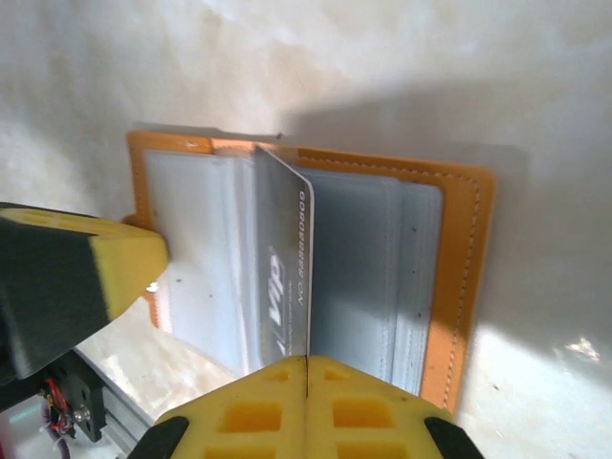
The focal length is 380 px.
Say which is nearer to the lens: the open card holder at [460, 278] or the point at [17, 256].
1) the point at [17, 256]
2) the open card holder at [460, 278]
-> 2
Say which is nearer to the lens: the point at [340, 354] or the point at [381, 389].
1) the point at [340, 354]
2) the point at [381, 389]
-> 2
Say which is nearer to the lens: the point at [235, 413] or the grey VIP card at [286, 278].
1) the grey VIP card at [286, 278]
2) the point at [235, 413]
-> 2
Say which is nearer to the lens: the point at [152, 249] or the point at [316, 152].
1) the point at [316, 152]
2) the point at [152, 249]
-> 1
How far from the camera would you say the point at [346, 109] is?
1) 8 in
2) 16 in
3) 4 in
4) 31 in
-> 3
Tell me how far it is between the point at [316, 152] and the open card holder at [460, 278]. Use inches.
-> 2 in
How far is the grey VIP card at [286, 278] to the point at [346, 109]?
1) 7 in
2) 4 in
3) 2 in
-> 3
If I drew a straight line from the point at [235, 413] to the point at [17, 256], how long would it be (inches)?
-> 4 in
